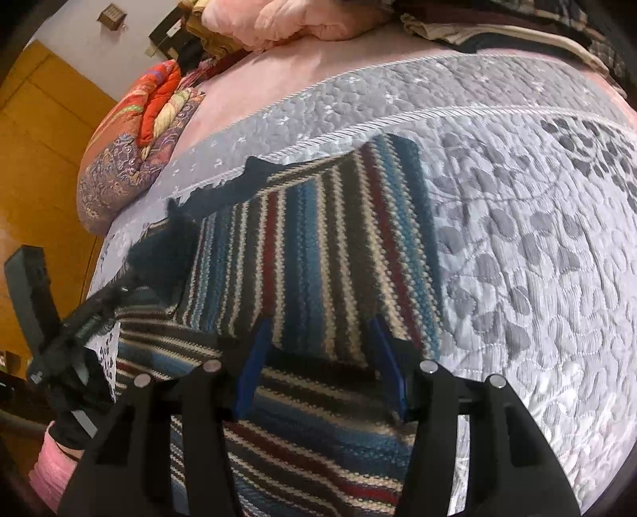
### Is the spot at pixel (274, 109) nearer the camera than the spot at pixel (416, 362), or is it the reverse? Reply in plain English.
The spot at pixel (416, 362) sits closer.

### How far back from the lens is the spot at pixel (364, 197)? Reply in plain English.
Around 17.5 cm.

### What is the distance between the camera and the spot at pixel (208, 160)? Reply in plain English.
40.1 cm.

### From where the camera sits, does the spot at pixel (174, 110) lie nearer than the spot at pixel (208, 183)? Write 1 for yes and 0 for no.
0

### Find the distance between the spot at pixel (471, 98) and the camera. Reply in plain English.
18.8 cm from the camera.

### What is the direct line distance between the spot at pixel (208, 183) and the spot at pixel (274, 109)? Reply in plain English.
The distance is about 17.0 cm.

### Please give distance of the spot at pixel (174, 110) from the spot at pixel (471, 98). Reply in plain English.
Around 80.6 cm, point to point.

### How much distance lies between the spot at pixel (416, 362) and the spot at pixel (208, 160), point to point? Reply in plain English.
Roughly 46.6 cm.

